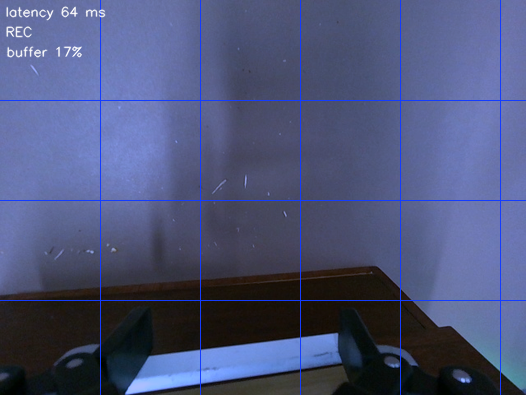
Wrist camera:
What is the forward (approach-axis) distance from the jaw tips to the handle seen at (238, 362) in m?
0.008 metres
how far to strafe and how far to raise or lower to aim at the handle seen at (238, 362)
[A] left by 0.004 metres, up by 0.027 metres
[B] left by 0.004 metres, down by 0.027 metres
B
